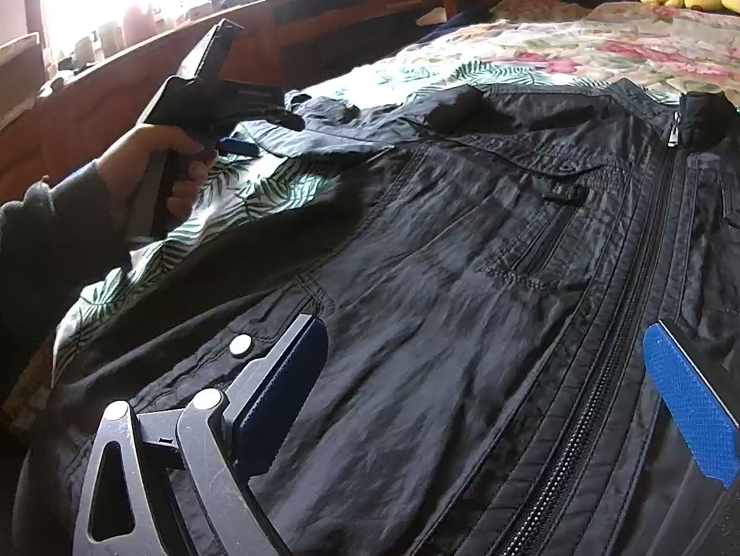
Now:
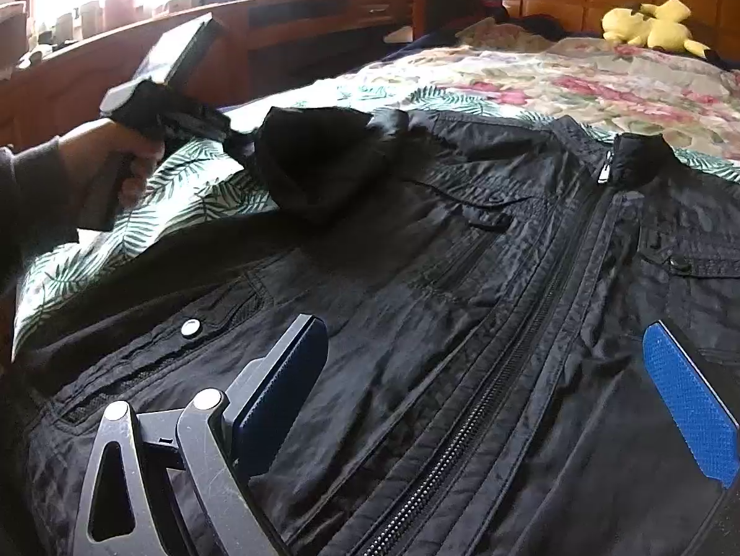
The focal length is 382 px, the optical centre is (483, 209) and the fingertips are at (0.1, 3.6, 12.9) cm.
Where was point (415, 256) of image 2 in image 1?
[488, 240]
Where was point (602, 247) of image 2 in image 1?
[688, 214]
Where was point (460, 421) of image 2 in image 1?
[569, 429]
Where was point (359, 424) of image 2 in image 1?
[453, 446]
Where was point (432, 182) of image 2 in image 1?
[495, 149]
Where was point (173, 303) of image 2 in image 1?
[220, 318]
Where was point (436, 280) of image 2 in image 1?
[517, 264]
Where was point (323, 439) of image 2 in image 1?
[412, 469]
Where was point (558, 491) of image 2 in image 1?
[683, 498]
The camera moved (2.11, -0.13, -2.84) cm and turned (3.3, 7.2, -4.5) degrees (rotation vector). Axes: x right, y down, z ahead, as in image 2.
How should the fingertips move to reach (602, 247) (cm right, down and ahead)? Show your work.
In image 1: (688, 214)
Lens distortion: too large to triangulate
Depth ≈ 30.0 cm
Right of the camera ≈ 9.6 cm
Down from the camera ≈ 3.2 cm
From the fingertips = (right, down, depth) - fingertips = (9.6, 3.2, 30.0) - (0.1, 3.6, 12.9) = (9.5, -0.4, 17.1) cm
If I closed now, would that point be between the fingertips? no
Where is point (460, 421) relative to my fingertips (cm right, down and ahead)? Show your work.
In image 1: (569, 429)
Lens distortion: too large to triangulate
Depth ≈ 15.8 cm
Right of the camera ≈ -1.1 cm
Down from the camera ≈ 9.9 cm
From the fingertips = (right, down, depth) - fingertips = (-1.1, 9.9, 15.8) - (0.1, 3.6, 12.9) = (-1.2, 6.3, 2.9) cm
If I closed now, would that point be between the fingertips? no
